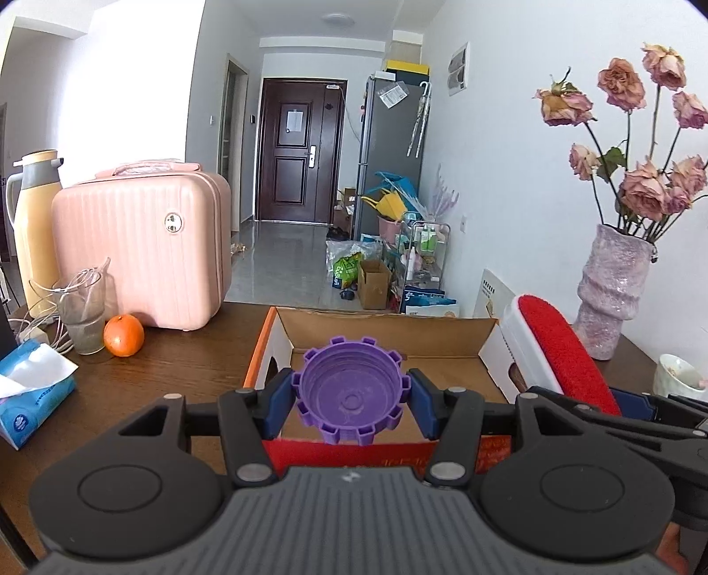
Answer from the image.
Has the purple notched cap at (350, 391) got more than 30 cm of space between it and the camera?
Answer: no
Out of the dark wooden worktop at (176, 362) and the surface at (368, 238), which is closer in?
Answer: dark wooden worktop at (176, 362)
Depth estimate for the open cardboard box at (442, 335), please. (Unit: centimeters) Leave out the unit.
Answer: 46.1
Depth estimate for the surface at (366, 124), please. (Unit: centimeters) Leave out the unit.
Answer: 265.7
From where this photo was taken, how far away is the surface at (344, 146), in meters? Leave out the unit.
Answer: 4.274
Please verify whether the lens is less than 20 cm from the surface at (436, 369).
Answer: no
